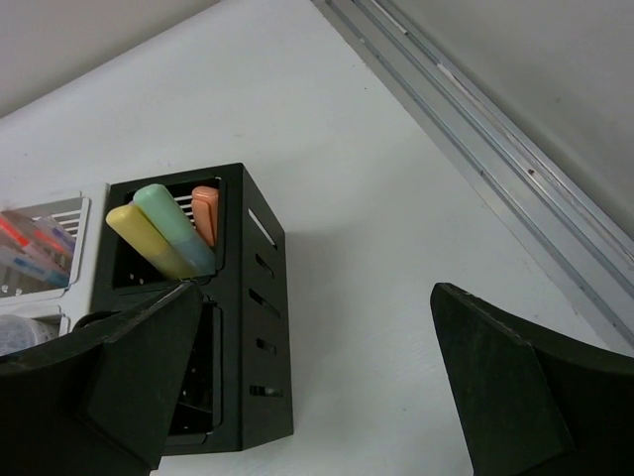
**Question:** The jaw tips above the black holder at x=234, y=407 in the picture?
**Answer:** Yes.

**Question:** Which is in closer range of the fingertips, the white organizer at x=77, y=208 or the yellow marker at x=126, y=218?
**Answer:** The yellow marker.

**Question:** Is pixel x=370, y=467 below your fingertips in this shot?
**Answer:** Yes.

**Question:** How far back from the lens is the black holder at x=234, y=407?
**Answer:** 21.8cm.

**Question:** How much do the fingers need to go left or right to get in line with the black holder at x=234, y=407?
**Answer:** Left: 4.5cm.

